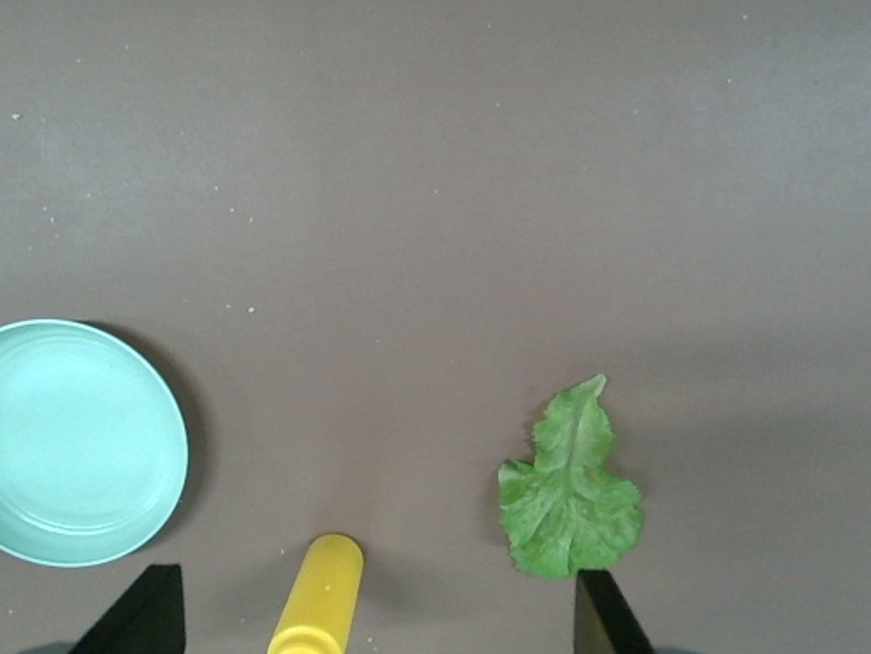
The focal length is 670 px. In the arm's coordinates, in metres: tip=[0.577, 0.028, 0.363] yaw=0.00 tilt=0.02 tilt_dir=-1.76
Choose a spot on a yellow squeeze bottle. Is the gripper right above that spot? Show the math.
Yellow squeeze bottle: at (309, 641)
Going straight down, the gripper lands at: (413, 356)
Error right in the picture: about -0.065 m
Error up in the picture: about -0.156 m
Picture right, in the arm's axes = (cos(yaw), sin(yaw)) = (cos(0.00), sin(0.00)) = (1.000, 0.000)
Picture up, in the arm's axes = (-sin(yaw), cos(yaw)) = (0.000, 1.000)
Move = error right * picture right + error up * picture up = -0.065 * (1.000, 0.000) + (-0.156) * (0.000, 1.000) = (-0.065, -0.156) m
Goal = tip + move = (0.577, 0.028) + (-0.065, -0.156) = (0.512, -0.128) m
Length of the move = sqrt((-0.065)^2 + (-0.156)^2) = 0.169 m
Lined up (within 0.02 m)? 0.169 >= 0.02, so no
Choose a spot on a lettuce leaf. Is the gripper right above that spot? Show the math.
Lettuce leaf: at (570, 515)
Going straight down, the gripper lands at: (413, 356)
Error right in the picture: about 0.124 m
Error up in the picture: about -0.130 m
Picture right, in the arm's axes = (cos(yaw), sin(yaw)) = (cos(0.00), sin(0.00)) = (1.000, 0.000)
Picture up, in the arm's axes = (-sin(yaw), cos(yaw)) = (0.000, 1.000)
Move = error right * picture right + error up * picture up = 0.124 * (1.000, 0.000) + (-0.130) * (0.000, 1.000) = (0.124, -0.130) m
Goal = tip + move = (0.577, 0.028) + (0.124, -0.130) = (0.701, -0.102) m
Length of the move = sqrt(0.124^2 + (-0.130)^2) = 0.180 m
Lined up (within 0.02 m)? 0.180 >= 0.02, so no
